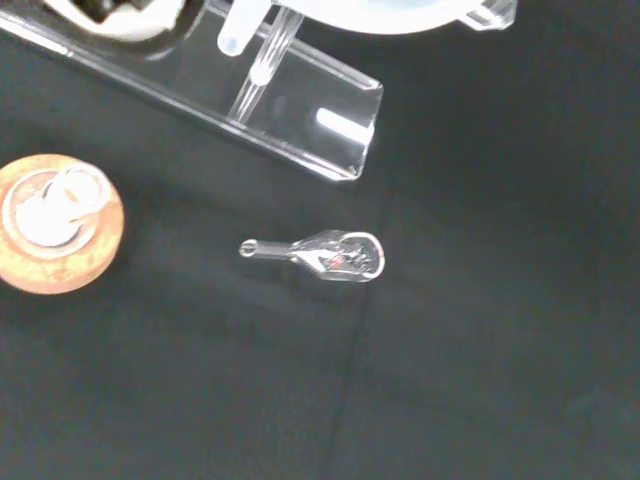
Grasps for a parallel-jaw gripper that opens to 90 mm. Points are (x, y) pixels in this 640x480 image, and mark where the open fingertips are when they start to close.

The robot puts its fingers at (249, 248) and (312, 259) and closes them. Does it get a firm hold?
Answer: No

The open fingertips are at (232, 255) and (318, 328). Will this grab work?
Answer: No

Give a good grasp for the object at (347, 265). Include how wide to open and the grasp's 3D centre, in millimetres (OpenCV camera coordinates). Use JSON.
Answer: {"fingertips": [[297, 222], [371, 300]], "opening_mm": 80, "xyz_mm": [9, 15, 451]}

